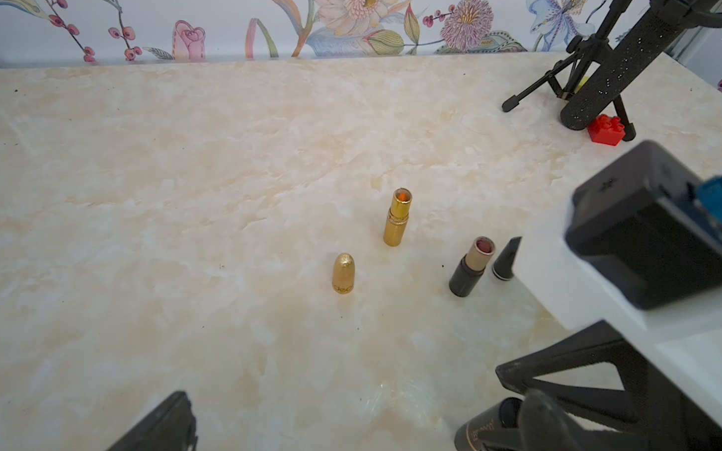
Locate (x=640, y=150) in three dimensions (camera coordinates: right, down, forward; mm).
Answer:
(81, -20, 97)

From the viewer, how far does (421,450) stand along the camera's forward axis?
0.228 metres

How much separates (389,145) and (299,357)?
255 millimetres

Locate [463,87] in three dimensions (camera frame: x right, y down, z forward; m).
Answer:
(0.155, -0.197, 0.507)

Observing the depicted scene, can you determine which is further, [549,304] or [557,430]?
[549,304]

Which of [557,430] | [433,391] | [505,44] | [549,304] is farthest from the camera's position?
[505,44]

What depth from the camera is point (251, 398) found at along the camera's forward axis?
23.7cm

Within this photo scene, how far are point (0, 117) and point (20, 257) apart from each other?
208 mm

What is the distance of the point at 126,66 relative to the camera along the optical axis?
0.458m

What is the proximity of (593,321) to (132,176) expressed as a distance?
397 mm

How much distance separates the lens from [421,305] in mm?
290

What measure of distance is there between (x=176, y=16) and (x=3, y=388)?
45.3 cm

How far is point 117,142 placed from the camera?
1.216 ft

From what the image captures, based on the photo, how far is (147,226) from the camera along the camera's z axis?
310 millimetres

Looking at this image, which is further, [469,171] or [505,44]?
[505,44]

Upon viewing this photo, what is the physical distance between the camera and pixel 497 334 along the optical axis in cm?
28.1

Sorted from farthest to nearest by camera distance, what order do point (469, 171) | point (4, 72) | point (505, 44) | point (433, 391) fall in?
point (505, 44) > point (4, 72) > point (469, 171) > point (433, 391)

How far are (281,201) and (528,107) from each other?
38.4cm

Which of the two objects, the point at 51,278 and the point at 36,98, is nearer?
the point at 51,278

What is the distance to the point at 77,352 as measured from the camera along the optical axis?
0.797 feet

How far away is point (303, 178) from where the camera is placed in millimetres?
365

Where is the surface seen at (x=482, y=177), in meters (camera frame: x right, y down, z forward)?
(0.143, -0.053, 0.393)

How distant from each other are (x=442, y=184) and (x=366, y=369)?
0.694 ft
